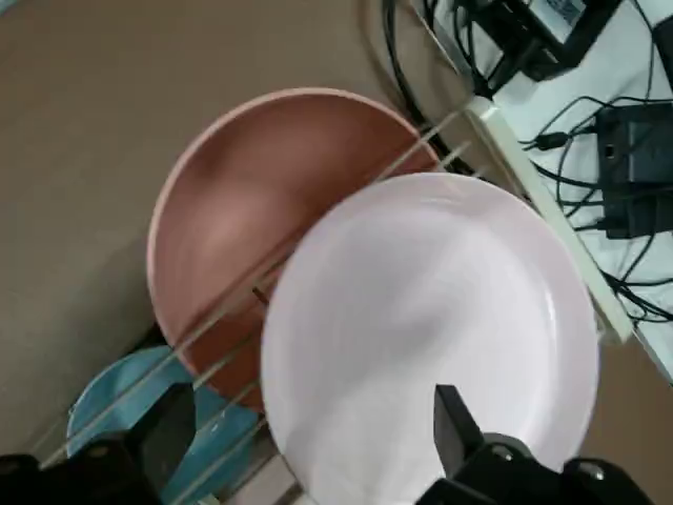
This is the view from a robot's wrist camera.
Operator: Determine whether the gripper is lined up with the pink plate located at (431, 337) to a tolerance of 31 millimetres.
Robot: No
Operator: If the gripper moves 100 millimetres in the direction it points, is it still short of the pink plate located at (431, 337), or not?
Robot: No
